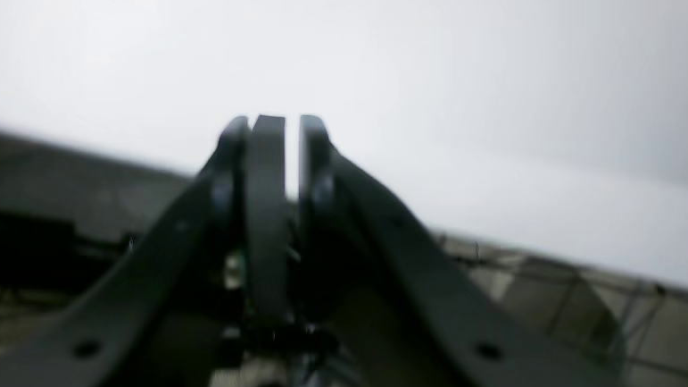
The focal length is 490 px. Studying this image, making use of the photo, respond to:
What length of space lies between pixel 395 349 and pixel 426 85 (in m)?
0.15

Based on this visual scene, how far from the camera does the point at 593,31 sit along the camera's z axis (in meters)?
0.26

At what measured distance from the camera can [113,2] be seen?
137mm

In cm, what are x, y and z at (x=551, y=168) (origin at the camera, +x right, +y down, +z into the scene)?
(10.1, -1.3, 24.6)

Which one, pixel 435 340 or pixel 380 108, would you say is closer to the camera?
pixel 435 340

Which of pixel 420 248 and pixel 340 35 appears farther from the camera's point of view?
pixel 340 35

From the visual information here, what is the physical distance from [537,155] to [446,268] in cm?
18.5

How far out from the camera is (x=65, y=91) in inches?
5.16

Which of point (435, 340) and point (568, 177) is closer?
point (435, 340)

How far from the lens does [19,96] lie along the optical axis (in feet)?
0.41

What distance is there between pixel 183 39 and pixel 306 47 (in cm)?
4.4

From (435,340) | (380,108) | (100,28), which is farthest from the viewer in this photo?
(380,108)

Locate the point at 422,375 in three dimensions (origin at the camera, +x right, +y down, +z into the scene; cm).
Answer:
(1.0, 2.4, 6.6)

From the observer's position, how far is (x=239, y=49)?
15.9cm

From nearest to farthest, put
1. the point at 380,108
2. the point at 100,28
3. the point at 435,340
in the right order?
the point at 435,340 → the point at 100,28 → the point at 380,108

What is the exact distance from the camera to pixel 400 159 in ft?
0.64

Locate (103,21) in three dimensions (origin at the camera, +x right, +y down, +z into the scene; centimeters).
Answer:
(-7.0, -5.0, 13.6)

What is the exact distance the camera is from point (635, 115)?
0.936 feet

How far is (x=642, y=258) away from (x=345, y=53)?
0.22m

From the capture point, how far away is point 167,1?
145 millimetres

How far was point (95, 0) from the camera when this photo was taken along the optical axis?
0.439 ft

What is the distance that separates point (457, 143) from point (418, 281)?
149 millimetres

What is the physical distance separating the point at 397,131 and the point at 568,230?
11.6 centimetres
